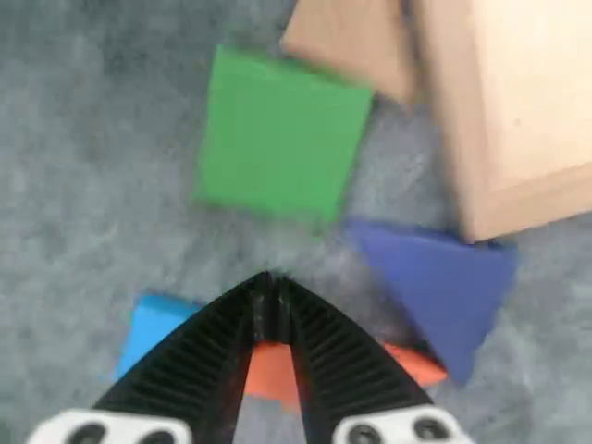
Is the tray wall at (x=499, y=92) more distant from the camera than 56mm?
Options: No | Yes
Yes
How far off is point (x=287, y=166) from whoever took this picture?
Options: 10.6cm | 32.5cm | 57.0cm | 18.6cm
10.6cm
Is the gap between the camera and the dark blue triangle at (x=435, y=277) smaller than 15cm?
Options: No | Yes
Yes
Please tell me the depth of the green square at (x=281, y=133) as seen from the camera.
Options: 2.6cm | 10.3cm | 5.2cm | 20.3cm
10.3cm
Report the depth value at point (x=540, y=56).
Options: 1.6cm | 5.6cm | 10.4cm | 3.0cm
10.4cm
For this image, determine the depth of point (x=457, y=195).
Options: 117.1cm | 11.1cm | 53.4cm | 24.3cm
11.1cm
